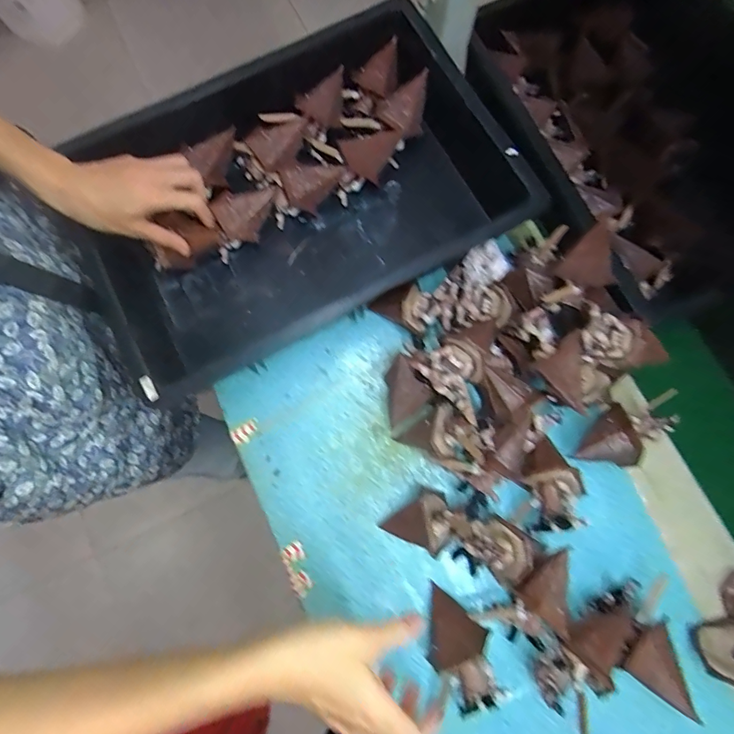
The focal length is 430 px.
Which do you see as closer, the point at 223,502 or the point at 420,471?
the point at 420,471

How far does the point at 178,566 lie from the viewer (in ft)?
3.834

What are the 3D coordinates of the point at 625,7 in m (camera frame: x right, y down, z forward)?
(0.331, -0.461, 0.529)

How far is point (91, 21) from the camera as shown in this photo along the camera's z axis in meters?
1.337

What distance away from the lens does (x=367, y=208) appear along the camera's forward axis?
0.526 metres

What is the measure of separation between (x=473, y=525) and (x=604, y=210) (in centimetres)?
37.6

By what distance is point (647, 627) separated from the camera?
0.422 meters

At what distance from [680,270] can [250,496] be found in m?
1.147

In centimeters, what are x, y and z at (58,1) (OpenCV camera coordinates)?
(-90.4, -107.1, 117.0)

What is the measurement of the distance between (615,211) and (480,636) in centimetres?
47.2

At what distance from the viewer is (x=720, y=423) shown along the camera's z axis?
492 millimetres

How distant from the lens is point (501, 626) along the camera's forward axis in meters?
0.448

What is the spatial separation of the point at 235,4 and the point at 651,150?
1500 mm

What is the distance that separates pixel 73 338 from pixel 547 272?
47.6 cm

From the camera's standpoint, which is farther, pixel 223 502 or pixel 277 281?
pixel 223 502

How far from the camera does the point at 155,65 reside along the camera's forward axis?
142.3 centimetres

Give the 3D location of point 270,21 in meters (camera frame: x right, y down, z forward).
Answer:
(-0.328, -1.173, 1.374)

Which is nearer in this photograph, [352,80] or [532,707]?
[532,707]

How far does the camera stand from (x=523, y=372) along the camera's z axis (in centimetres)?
46.1

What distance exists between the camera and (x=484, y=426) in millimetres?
434

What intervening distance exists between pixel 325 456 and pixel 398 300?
19.1 centimetres
